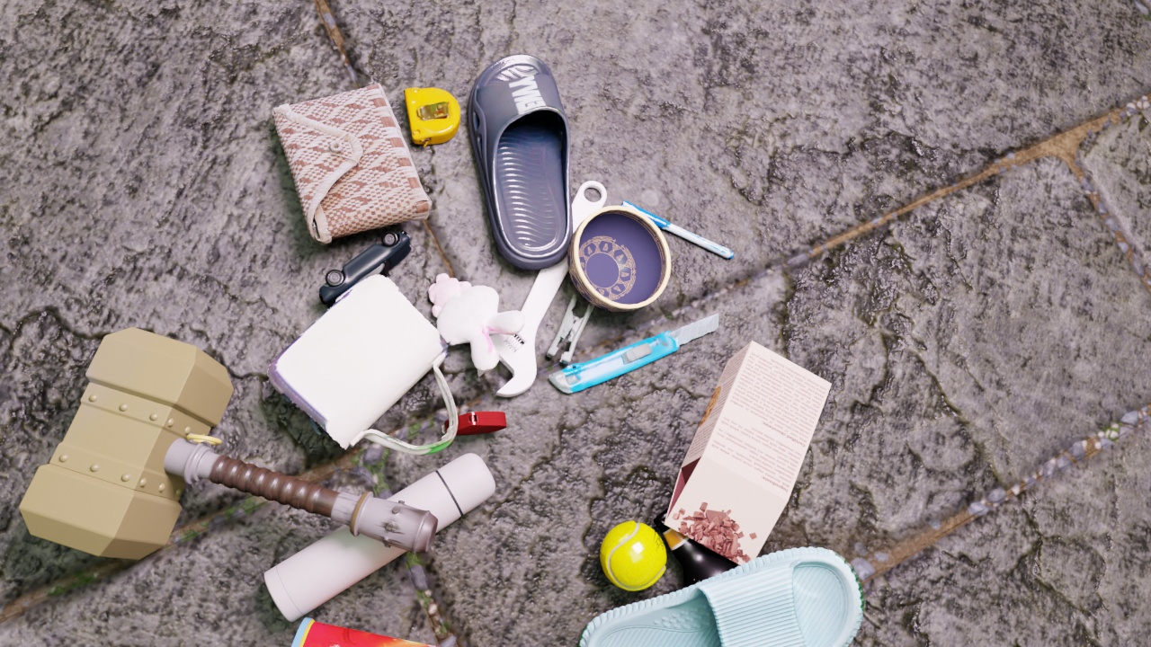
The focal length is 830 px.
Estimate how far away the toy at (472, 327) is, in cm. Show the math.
Edges: (427, 295), (499, 356)
Real size ≈ 9.8 cm
Size in the image = √((499 − 427)² + (356 − 295)²) = 94 px
Depth = focal length × real size ÷ size in the image = 830 × 9.8 ÷ 94 = 86.5 cm
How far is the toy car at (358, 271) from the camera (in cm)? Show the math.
Edges: (319, 297), (410, 238)
Real size ≈ 11.3 cm
Size in the image = √((410 − 319)² + (297 − 238)²) = 108 px
Depth = focal length × real size ÷ size in the image = 830 × 11.3 ÷ 108 = 86.8 cm
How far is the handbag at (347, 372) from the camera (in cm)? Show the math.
Edges: (302, 410), (413, 303)
Real size ≈ 15.1 cm
Size in the image = √((413 − 302)² + (410 − 303)²) = 154 px
Depth = focal length × real size ÷ size in the image = 830 × 15.1 ÷ 154 = 81.4 cm
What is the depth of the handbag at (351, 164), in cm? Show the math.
Edges: (330, 95), (373, 228)
Real size ≈ 14.7 cm
Size in the image = √((373 − 330)² + (228 − 95)²) = 140 px
Depth = focal length × real size ÷ size in the image = 830 × 14.7 ÷ 140 = 87.2 cm
